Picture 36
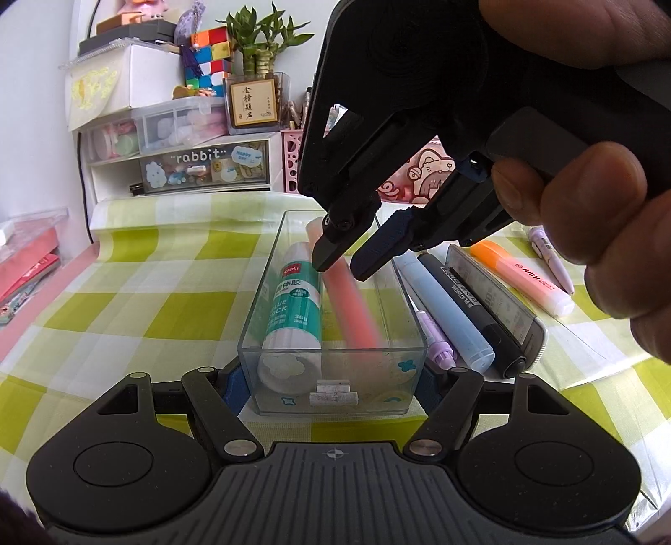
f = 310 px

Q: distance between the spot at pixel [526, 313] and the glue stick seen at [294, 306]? Approx. 13.0 centimeters
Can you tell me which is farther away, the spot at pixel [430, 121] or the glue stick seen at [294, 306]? The glue stick seen at [294, 306]
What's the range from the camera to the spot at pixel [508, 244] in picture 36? Approx. 30.5 centimeters
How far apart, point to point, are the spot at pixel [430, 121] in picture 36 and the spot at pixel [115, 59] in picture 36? Approx. 30.1 centimeters
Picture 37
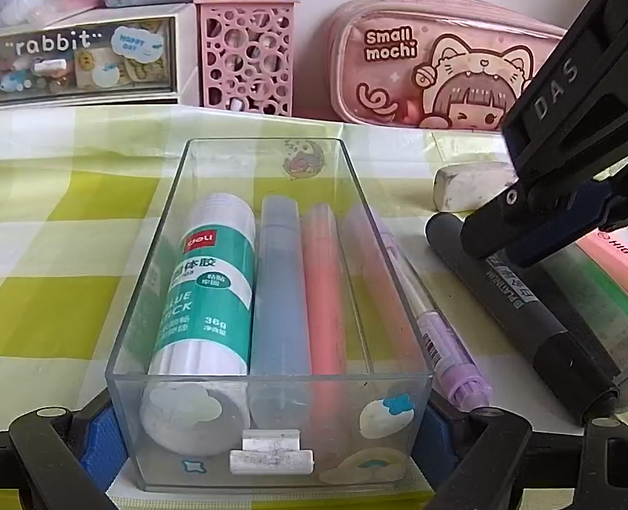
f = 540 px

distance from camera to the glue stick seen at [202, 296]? Approx. 15.6 centimeters
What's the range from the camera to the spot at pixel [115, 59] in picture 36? Approx. 18.1 centimeters
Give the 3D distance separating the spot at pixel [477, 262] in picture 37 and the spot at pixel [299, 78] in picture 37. Approx. 28.5 centimeters
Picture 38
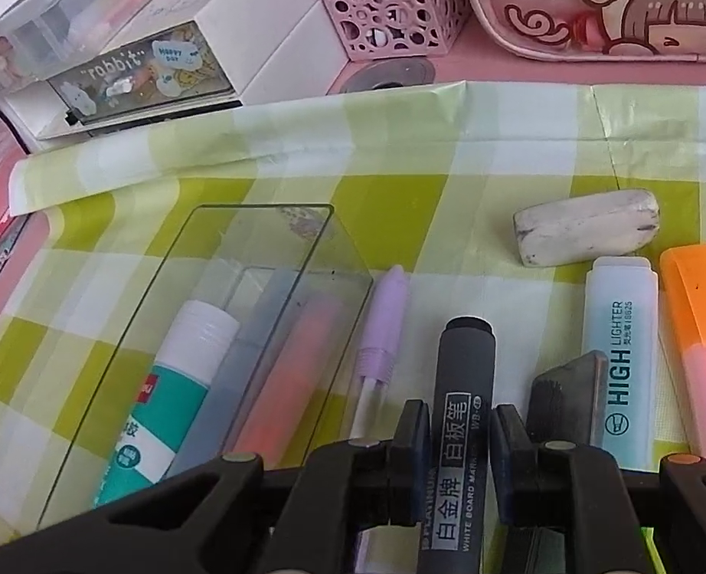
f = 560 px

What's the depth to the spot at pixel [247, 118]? Approx. 27.0 centimeters
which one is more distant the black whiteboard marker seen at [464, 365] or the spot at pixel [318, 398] The spot at pixel [318, 398]
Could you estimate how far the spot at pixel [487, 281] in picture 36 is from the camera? Approx. 18.9 centimeters
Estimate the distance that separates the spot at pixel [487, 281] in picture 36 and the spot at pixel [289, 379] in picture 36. Approx. 14.4 centimeters
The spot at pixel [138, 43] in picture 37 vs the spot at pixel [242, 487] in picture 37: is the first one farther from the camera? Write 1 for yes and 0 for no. 1
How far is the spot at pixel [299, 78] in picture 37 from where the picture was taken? Approx. 43.9 centimeters
